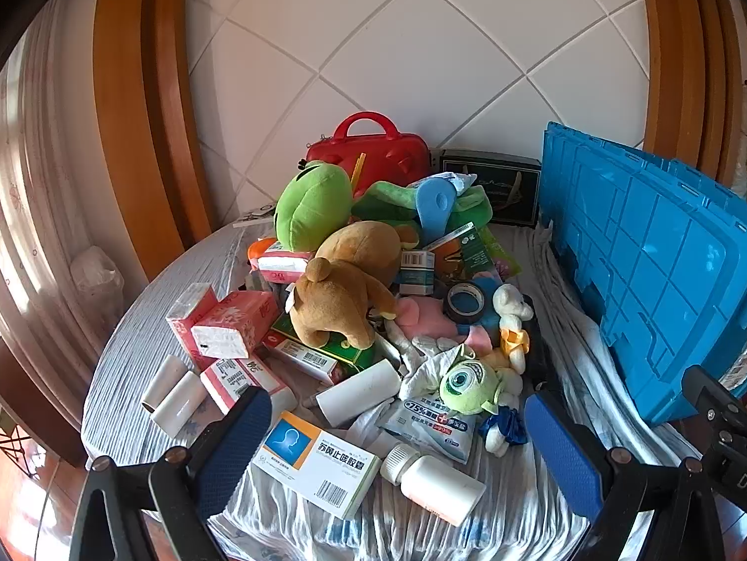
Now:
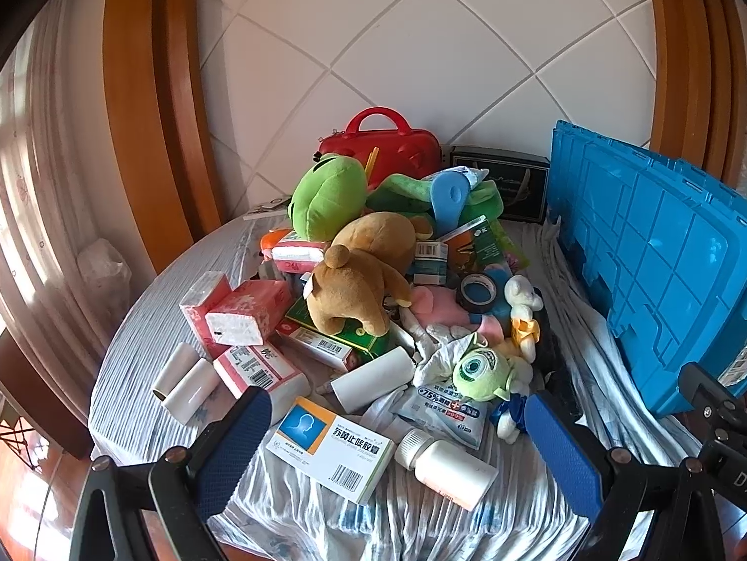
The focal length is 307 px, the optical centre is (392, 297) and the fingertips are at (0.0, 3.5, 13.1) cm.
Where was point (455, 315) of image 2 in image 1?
[442, 326]
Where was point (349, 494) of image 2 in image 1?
[335, 510]
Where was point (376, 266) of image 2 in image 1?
[359, 278]
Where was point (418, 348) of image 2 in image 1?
[404, 361]
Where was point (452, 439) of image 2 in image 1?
[439, 453]
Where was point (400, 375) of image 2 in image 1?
[386, 388]
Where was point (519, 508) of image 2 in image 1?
[508, 522]
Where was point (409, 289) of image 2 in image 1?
[393, 301]
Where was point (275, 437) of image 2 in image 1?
[261, 452]
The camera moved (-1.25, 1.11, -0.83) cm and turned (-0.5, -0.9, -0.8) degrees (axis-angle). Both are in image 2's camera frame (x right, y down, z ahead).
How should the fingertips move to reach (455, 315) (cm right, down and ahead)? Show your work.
Same point in image 1: (442, 326)
Lens distortion: small
With the camera's turn undone = (442, 326) rotated by (0.5, 0.9, 0.8) degrees = (447, 324)
Shift in y = 324 - 315 = 9 px, too small to triangulate
Estimated depth ≈ 38.5 cm
Right of the camera ≈ 8.1 cm
Down from the camera ≈ 2.2 cm
From the fingertips = (right, down, depth) - fingertips = (8.1, 2.2, 38.5) - (0.0, 3.5, 13.1) = (8.1, -1.3, 25.4) cm
Between the fingers? no
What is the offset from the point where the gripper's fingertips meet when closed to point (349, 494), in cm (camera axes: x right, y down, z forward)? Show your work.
Same point in image 1: (335, 510)
Lens distortion: too large to triangulate
Estimated depth ≈ 25.2 cm
Right of the camera ≈ -4.2 cm
Down from the camera ≈ 19.1 cm
From the fingertips = (right, down, depth) - fingertips = (-4.2, 19.1, 25.2) - (0.0, 3.5, 13.1) = (-4.2, 15.6, 12.1) cm
Between the fingers? no
